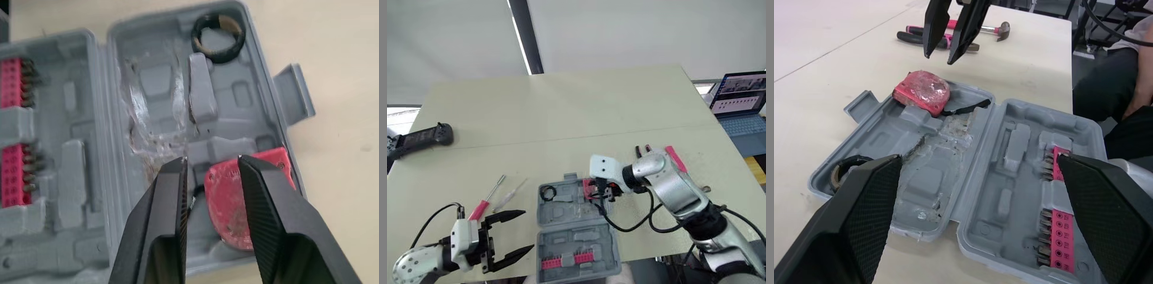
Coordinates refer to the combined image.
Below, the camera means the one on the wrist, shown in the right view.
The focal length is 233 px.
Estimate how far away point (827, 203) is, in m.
0.064
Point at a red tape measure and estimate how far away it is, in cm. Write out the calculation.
Location: (921, 91)
Endpoints: (900, 81), (947, 100)
Apparent span = √((947 - 900)² + (100 - 81)²) = 51 px
Physical span ≈ 6.0 cm
Distance from the camera = focal length · physical span / apparent span = 233 · 6.0 / 51 = 27.4 cm
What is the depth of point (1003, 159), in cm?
22.9
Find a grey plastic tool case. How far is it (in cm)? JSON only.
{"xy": [1010, 154], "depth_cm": 22.8}
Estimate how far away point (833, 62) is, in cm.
35.2
